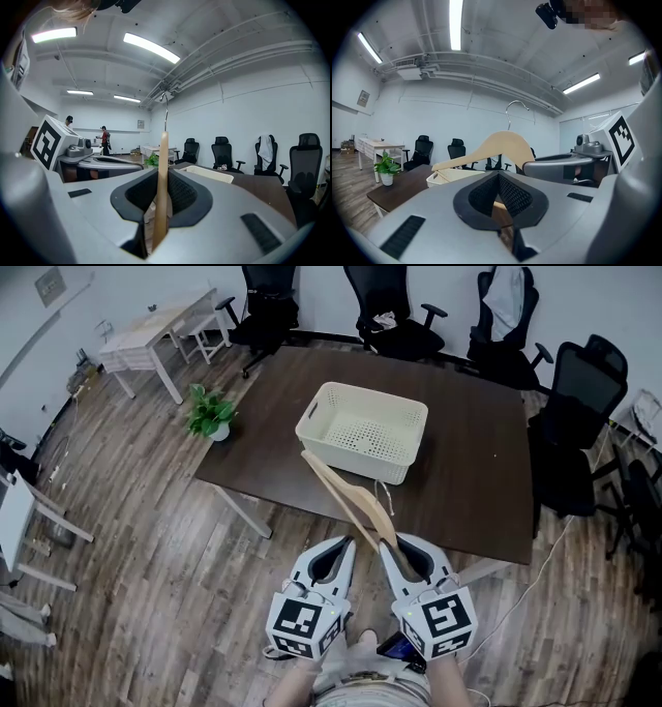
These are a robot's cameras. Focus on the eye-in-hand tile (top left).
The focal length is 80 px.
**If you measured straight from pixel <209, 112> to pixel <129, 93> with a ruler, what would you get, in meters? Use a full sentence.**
Measured point to point, pixel <209, 112> and pixel <129, 93> are 3.725 meters apart.

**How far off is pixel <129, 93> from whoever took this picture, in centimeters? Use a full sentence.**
In camera coordinates, pixel <129, 93> has a depth of 356.2 centimeters.

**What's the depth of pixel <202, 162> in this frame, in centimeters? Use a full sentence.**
The distance from the camera to pixel <202, 162> is 215.7 centimeters.

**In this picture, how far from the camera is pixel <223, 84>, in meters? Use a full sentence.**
The camera sees pixel <223, 84> at a depth of 1.708 meters.

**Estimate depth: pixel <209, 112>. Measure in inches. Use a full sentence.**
Measured from the camera, pixel <209, 112> is 82.2 inches away.

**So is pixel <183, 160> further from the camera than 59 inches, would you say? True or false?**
True.

